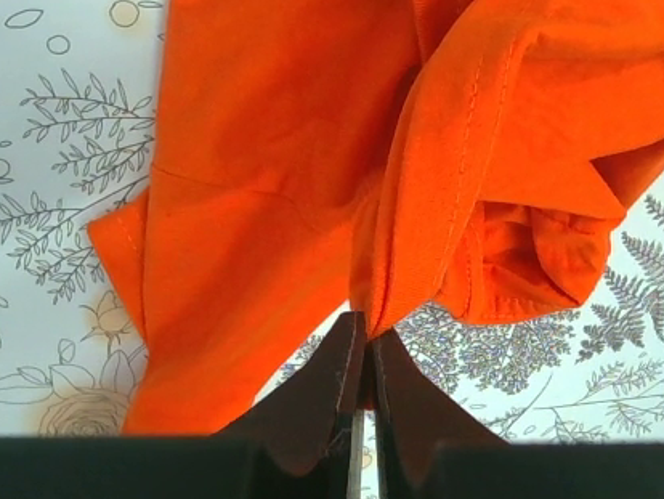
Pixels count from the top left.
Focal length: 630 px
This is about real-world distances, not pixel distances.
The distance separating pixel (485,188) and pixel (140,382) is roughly 146 mm.
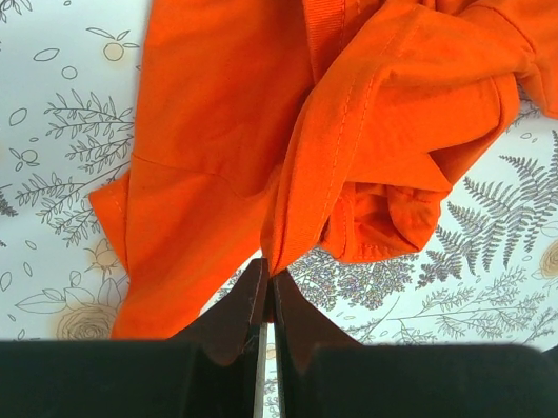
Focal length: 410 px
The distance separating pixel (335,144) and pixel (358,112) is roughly 15 mm.
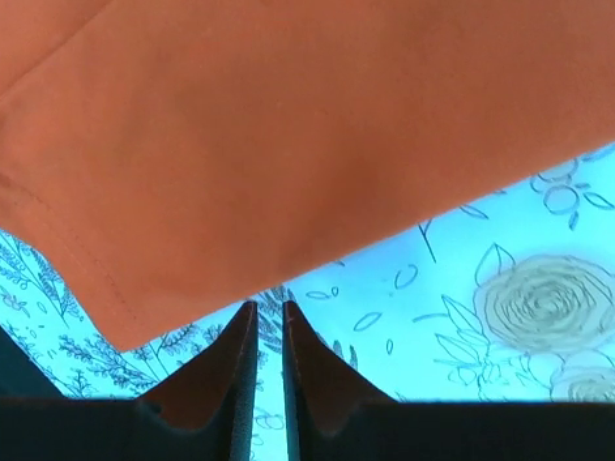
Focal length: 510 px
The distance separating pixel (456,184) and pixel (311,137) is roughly 41 mm.
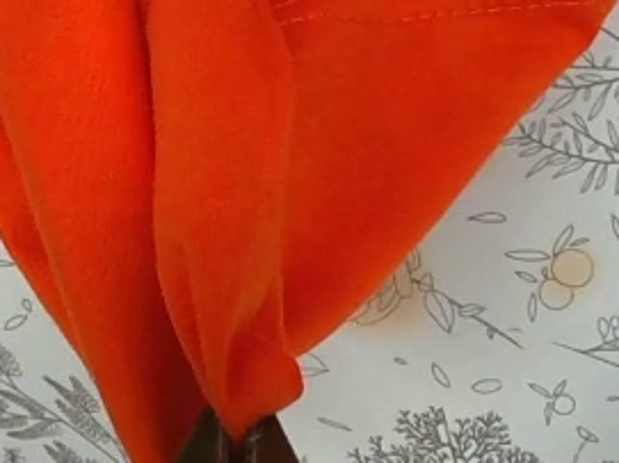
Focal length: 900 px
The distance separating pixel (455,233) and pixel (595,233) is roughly 33 mm.
